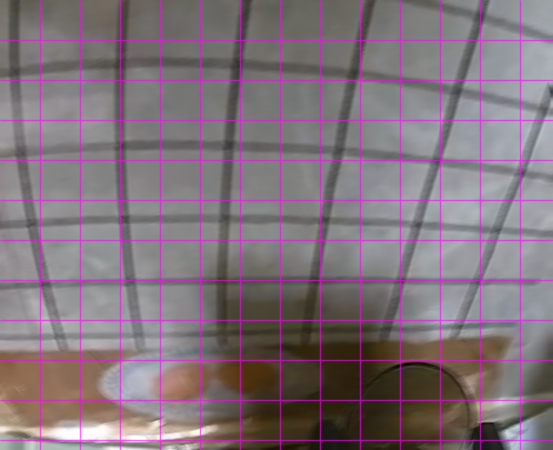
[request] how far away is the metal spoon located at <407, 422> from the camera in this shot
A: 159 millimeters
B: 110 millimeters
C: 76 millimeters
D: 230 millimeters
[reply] B: 110 millimeters
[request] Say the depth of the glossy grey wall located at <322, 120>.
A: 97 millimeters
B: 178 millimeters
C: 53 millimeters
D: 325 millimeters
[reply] B: 178 millimeters
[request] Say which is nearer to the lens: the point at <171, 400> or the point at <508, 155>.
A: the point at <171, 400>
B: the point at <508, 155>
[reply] B: the point at <508, 155>
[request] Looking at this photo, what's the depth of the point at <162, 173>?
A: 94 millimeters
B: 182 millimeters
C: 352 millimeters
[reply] B: 182 millimeters
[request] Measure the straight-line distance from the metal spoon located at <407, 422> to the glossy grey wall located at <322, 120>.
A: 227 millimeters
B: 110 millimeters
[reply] B: 110 millimeters
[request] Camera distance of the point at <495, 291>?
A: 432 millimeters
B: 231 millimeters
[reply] B: 231 millimeters
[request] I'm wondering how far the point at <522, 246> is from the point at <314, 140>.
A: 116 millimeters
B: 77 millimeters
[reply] A: 116 millimeters
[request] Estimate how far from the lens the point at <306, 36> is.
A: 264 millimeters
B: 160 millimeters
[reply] B: 160 millimeters
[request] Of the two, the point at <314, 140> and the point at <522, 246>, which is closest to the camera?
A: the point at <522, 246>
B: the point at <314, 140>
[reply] B: the point at <314, 140>
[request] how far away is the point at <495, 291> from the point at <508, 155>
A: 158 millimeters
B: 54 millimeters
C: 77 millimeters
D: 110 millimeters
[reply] C: 77 millimeters
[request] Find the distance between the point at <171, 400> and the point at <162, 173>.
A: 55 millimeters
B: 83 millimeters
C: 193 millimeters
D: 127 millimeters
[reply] D: 127 millimeters
